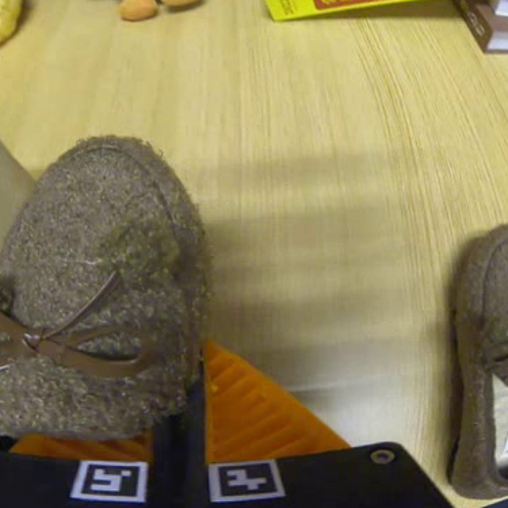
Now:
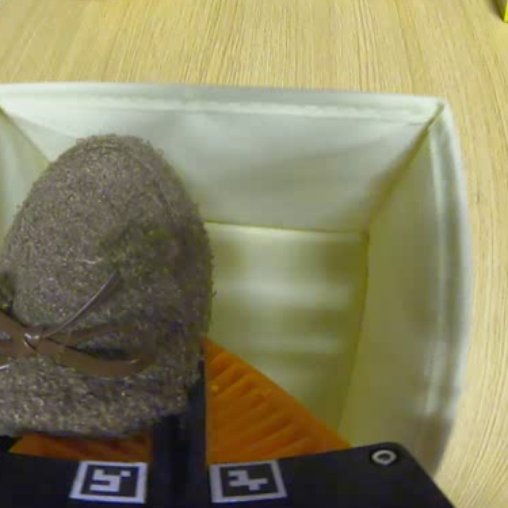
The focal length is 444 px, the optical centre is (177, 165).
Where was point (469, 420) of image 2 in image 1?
hidden
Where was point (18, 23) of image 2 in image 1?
out of view
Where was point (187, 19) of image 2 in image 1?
[4, 75]
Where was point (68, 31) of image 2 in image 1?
out of view
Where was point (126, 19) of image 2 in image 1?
out of view
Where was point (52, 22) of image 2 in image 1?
out of view
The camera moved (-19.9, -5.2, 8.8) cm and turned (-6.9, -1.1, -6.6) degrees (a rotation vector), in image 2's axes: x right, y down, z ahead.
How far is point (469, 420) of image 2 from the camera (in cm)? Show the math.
Match in image 1: hidden, so can't triangulate
Estimated depth ≈ 20.5 cm
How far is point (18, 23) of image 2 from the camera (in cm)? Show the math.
Match in image 1: out of view, so can't triangulate
Estimated depth ≈ 46.7 cm
